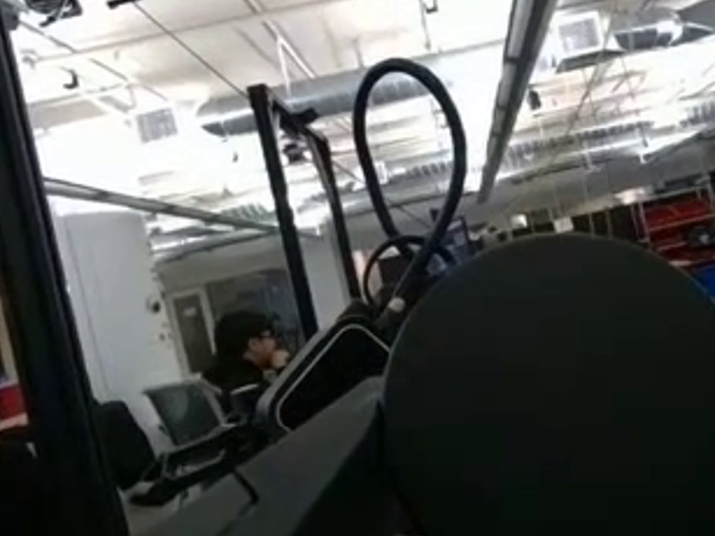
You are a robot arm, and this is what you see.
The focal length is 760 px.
distance camera to the surface at (189,124) (metres) ... 5.03
the surface at (546,127) z distance from camera (metres) ... 5.37
front-most of the surface at (648,187), the surface at (329,38) ... surface at (329,38)
distance from camera to the surface at (108,271) (metres) ... 4.83
